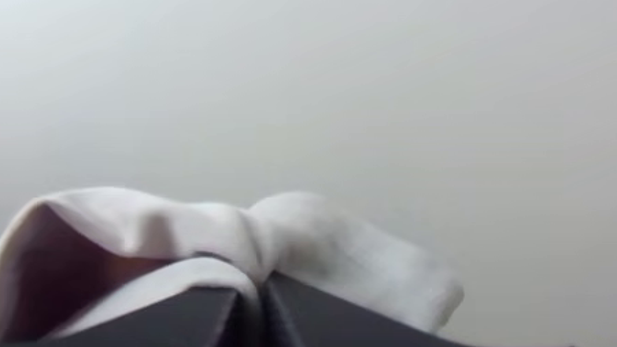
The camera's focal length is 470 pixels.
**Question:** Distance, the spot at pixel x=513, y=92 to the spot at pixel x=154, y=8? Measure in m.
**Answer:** 0.466 metres

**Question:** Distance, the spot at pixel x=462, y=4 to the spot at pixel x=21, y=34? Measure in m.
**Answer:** 0.612 metres

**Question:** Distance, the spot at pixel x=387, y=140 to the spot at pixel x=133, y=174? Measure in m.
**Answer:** 0.338 metres

